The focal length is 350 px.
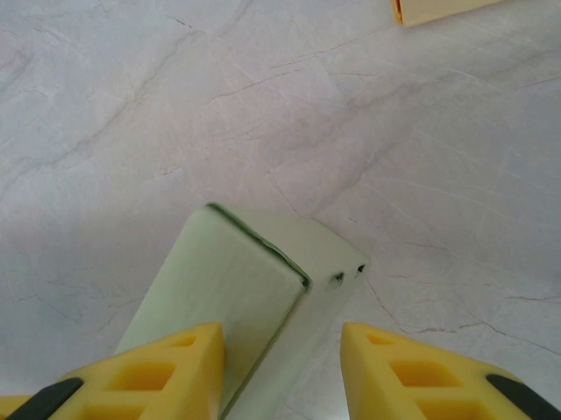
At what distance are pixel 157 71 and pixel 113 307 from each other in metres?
0.182

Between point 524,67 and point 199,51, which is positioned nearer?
point 524,67

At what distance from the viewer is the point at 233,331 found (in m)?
0.093

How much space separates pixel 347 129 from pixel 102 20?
0.249 m

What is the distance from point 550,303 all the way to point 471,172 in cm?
6.5

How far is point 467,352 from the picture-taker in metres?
0.157

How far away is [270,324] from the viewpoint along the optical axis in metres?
0.089

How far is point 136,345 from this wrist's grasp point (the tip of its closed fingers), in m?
0.047

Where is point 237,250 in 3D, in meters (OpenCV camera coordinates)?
(-0.011, 0.011, 0.095)

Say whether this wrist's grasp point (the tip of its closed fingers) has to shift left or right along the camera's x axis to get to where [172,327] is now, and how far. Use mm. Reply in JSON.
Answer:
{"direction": "left", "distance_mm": 32}

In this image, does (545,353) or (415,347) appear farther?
(545,353)

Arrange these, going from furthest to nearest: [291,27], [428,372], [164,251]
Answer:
[164,251] → [291,27] → [428,372]

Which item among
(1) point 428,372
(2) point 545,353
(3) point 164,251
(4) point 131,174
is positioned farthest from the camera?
(4) point 131,174

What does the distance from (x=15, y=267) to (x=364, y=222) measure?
31.9 centimetres

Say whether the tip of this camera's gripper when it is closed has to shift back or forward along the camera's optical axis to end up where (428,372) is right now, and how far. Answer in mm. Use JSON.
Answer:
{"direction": "back", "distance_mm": 23}

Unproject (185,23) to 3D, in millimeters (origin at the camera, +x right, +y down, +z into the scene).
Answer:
(-68, -141, 255)

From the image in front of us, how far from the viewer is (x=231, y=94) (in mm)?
230

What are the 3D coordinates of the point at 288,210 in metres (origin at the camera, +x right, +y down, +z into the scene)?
(0.007, 0.000, 0.203)

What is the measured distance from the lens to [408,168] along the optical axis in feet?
0.580

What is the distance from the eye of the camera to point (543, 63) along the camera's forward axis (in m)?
0.156

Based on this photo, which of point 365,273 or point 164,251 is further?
point 164,251

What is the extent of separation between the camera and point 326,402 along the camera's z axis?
18.2cm

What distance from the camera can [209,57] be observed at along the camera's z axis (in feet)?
0.793

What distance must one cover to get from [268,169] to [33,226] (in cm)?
23.9

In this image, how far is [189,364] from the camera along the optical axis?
0.068m

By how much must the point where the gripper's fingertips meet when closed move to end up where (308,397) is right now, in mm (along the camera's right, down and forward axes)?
(16, 66, 93)

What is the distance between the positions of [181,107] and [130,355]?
208mm
